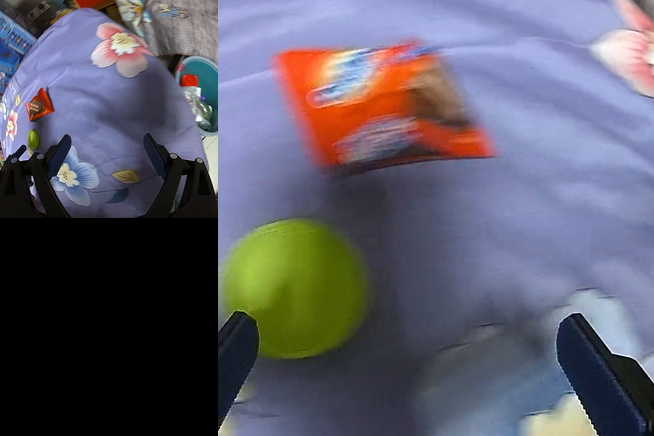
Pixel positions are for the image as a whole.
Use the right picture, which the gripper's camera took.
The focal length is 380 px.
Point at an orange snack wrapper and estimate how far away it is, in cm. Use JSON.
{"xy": [387, 104], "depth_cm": 15.4}
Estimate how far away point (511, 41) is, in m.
0.238
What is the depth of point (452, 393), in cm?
14.1
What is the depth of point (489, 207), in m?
0.182
